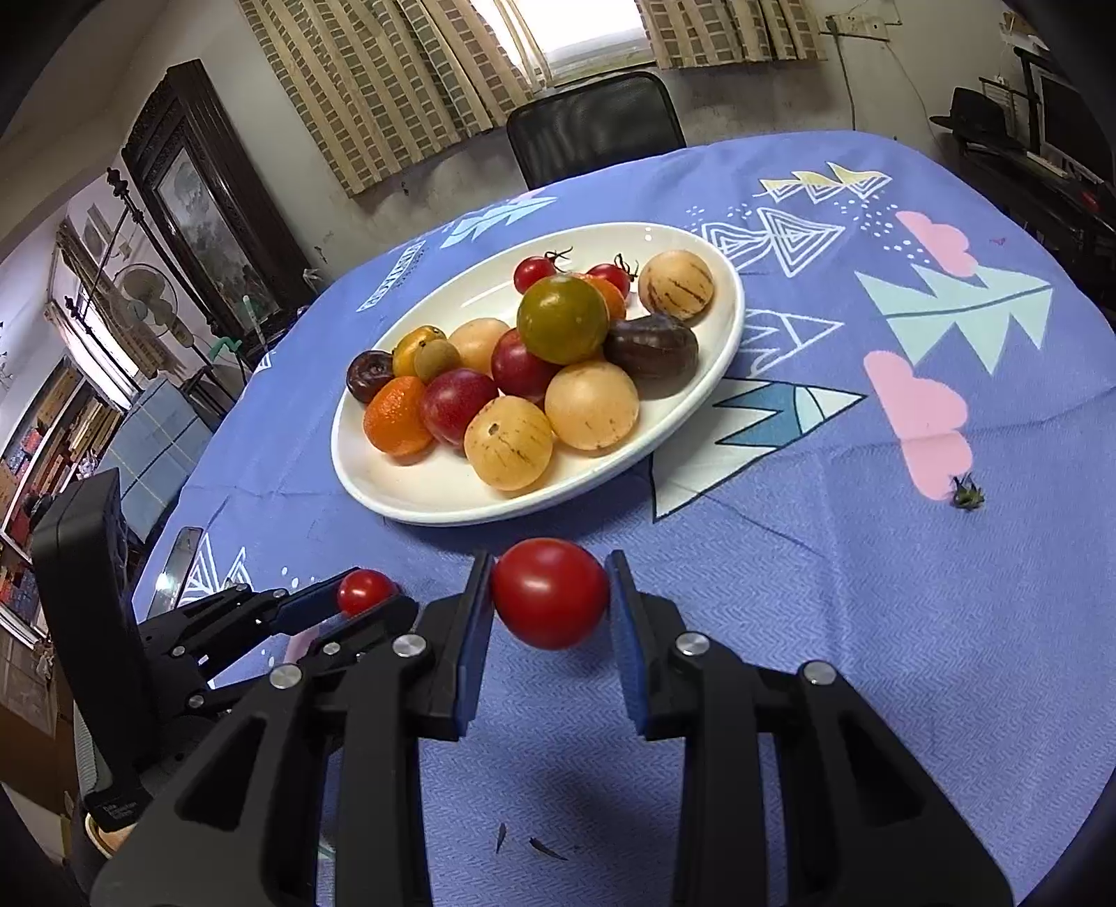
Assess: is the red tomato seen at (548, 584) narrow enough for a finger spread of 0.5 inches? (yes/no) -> no
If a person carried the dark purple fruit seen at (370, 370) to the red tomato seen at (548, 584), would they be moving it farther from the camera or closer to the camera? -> closer
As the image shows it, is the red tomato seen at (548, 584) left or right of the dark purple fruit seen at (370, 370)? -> right
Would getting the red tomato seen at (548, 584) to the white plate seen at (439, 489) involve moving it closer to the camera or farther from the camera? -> farther
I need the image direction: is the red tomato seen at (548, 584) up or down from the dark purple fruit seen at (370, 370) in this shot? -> down
